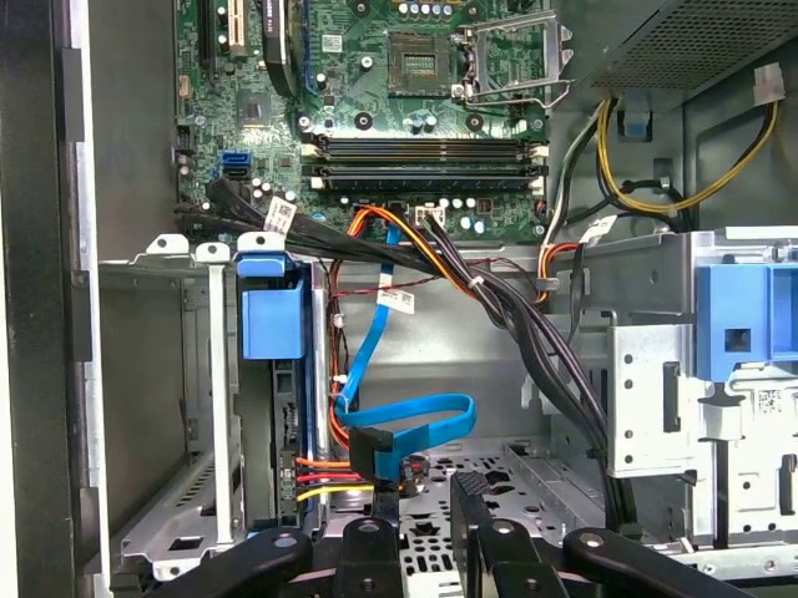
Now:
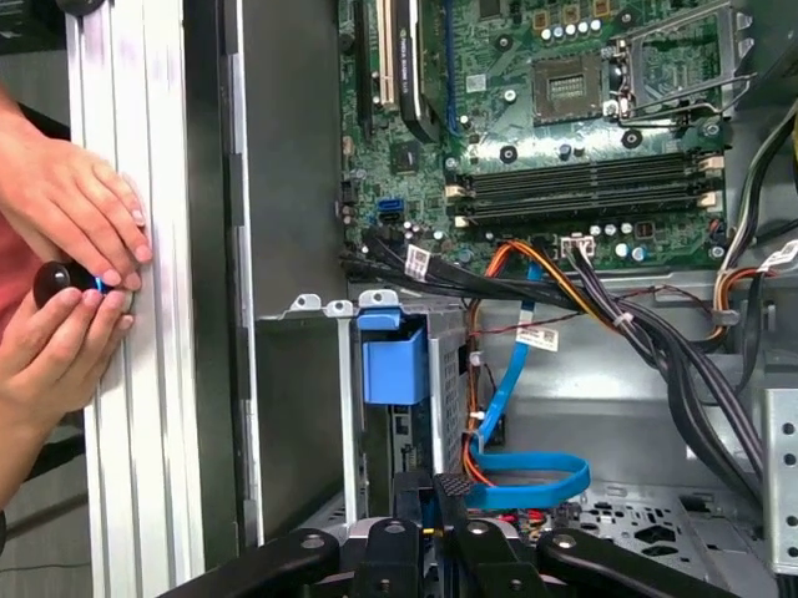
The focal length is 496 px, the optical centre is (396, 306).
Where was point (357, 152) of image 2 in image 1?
[195, 96]
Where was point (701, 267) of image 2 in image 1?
[526, 242]
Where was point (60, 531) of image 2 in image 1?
out of view
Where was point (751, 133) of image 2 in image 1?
[562, 133]
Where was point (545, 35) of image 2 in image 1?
[402, 9]
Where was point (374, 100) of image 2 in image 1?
[220, 39]
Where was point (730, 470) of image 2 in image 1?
[573, 405]
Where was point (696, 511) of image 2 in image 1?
[520, 455]
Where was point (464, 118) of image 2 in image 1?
[321, 77]
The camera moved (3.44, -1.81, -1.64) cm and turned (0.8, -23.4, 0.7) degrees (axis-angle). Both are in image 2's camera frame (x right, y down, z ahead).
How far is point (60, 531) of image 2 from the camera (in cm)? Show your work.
In image 1: out of view, so can't triangulate
Estimated depth: about 135.5 cm
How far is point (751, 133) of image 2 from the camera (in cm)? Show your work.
In image 1: (562, 133)
Lens distortion: small
Corrected for the turn = (562, 133) rotated by (-0.8, 23.4, -0.7) degrees = (836, 91)
Disparity in x = 836 - 751 = 85 px
Pixels from centre = 836 - 396 = 440 px
Depth = (focal length * move right - pixels from centre * move ahead) / disparity = (496 * 3.44 - 440 * (-1.64)) / 85 = (1706.24 - (-721.6)) / 85 = 2427.84 / 85 = 28.6 cm
